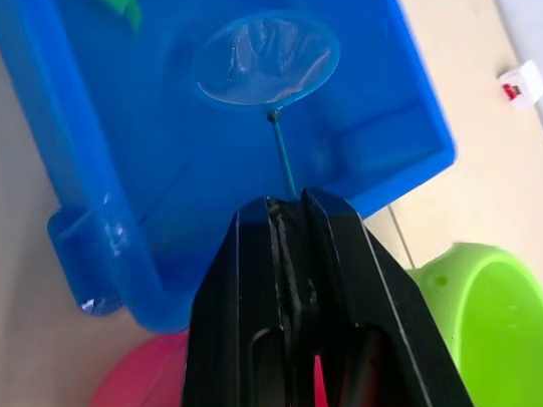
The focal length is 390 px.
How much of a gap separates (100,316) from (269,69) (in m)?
0.137

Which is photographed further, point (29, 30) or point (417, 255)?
point (417, 255)

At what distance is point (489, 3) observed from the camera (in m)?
0.517

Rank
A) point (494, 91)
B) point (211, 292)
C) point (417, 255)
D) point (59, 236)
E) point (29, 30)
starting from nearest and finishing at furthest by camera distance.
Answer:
point (211, 292), point (29, 30), point (59, 236), point (417, 255), point (494, 91)

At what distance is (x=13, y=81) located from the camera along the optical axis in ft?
0.537

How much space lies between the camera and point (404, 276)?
6.6 centimetres

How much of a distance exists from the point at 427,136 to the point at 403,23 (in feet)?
0.215

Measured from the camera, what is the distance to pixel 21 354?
15.0cm

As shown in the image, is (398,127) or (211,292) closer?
(211,292)

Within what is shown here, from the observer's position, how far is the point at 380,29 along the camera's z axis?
223 mm

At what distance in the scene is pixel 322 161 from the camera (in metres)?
0.251

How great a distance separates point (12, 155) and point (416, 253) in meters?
0.273

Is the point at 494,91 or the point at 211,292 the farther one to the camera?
the point at 494,91

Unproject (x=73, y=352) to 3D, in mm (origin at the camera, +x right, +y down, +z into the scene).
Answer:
(-82, 61, 160)

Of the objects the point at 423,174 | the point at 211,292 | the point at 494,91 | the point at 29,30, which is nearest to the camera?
the point at 211,292

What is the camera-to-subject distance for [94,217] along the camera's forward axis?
0.122 meters

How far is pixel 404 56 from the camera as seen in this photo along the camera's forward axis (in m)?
0.221

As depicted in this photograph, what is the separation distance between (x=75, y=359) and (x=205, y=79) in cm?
13.8

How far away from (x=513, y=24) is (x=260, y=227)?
25.37 inches

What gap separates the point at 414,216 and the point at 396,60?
0.136 meters

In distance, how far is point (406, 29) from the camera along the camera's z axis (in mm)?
221

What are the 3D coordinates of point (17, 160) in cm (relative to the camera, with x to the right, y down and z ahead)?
(-10.7, -1.8, 16.1)

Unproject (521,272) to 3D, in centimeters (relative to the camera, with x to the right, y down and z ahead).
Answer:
(13.5, 3.7, 21.6)
